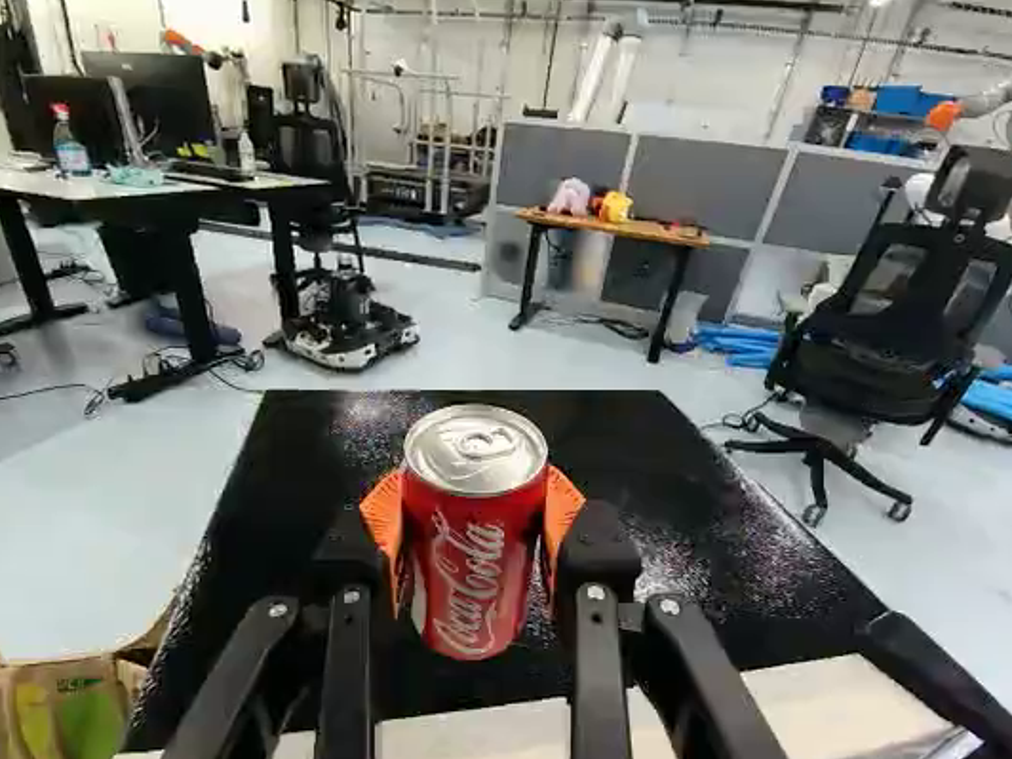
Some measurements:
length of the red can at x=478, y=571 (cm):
11.3
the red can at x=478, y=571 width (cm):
4.4
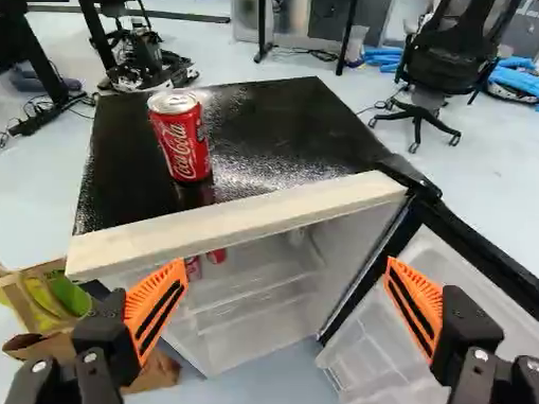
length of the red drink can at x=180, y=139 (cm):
11.4
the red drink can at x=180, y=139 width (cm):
5.6
